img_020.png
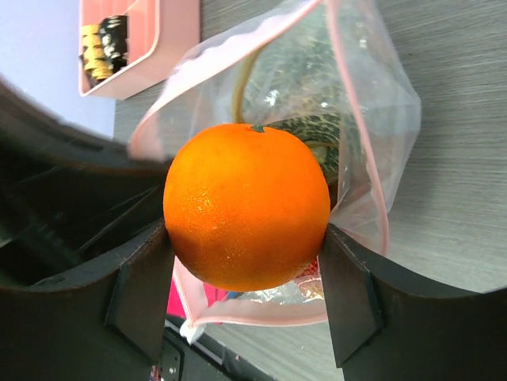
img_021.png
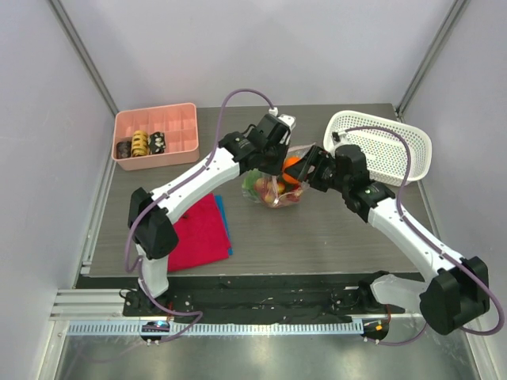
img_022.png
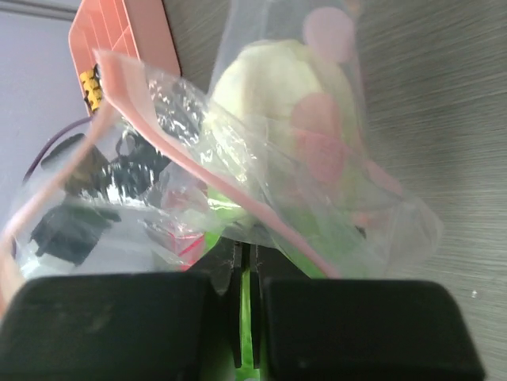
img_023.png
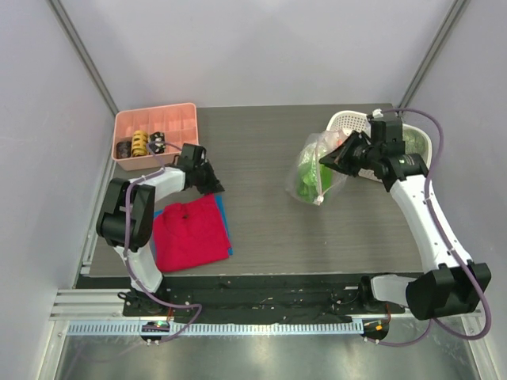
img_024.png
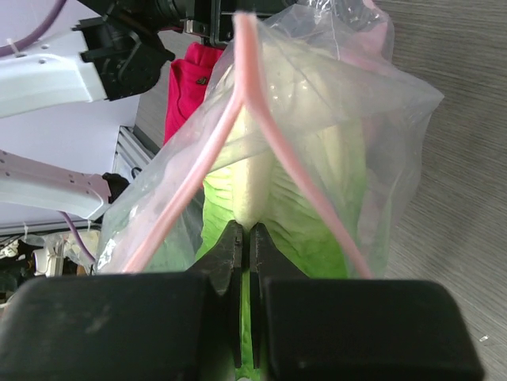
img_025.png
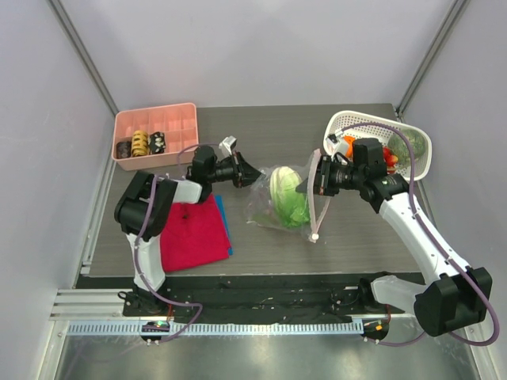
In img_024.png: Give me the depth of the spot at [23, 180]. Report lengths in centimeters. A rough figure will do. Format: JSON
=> {"answer_cm": 41}
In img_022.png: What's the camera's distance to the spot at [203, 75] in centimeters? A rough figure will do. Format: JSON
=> {"answer_cm": 53}
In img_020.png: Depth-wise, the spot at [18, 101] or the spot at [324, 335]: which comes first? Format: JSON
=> {"answer": "spot at [18, 101]"}
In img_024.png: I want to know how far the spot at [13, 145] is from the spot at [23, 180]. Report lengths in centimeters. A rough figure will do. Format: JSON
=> {"answer_cm": 38}
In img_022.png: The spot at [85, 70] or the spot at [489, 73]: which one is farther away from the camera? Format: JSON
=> {"answer": "spot at [85, 70]"}
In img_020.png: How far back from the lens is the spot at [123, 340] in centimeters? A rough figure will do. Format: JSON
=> {"answer_cm": 8}
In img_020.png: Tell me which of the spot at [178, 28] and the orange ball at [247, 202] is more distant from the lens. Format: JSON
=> {"answer": "spot at [178, 28]"}
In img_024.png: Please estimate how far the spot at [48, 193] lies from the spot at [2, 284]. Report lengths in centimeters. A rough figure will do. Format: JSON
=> {"answer_cm": 123}
